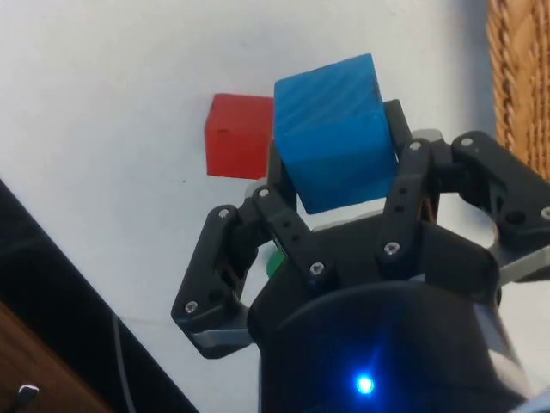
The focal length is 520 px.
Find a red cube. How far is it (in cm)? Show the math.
Location: (238, 136)
Edges: (234, 177), (241, 95)
Size in the image = sqrt((241 - 234)^2 + (177 - 95)^2) = 82 px
Physical size ≈ 6.7 cm
Depth = focal length * physical size / size in the image = 520 * 6.7 / 82 = 42.5 cm
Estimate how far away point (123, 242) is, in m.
0.57
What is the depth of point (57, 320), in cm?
74.7
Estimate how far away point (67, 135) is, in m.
0.48
